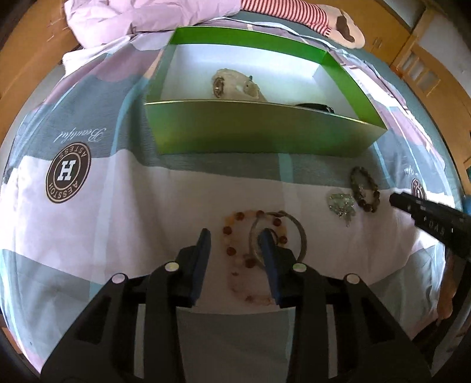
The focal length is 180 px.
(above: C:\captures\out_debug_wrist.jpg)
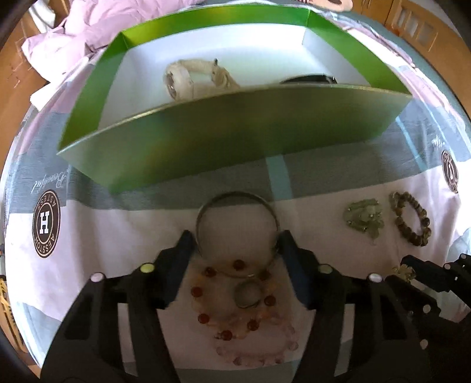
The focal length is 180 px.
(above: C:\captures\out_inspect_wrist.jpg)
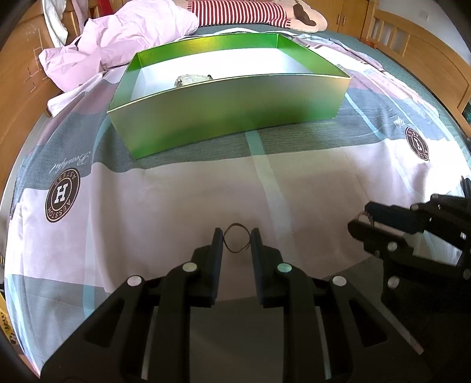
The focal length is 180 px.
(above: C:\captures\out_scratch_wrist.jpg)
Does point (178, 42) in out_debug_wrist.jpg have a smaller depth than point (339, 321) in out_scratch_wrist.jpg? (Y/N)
N
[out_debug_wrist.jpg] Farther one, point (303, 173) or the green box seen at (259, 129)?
Point (303, 173)
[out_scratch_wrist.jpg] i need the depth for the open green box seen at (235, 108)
16.8 centimetres
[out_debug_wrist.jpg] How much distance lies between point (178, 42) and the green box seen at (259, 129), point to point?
22.1 centimetres
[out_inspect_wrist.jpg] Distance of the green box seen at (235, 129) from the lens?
9.9 centimetres
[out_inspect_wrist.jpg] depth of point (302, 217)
12.7 centimetres
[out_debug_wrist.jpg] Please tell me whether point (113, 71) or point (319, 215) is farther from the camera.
Point (113, 71)
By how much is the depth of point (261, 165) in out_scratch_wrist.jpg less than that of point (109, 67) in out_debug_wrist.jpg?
2.8 centimetres
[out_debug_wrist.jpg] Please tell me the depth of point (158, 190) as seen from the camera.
16.3 centimetres
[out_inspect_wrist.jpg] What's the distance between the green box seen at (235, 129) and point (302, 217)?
7.8 centimetres
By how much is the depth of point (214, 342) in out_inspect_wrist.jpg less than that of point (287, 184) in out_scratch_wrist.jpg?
7.4 centimetres
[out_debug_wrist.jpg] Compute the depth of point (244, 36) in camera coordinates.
21.6 centimetres
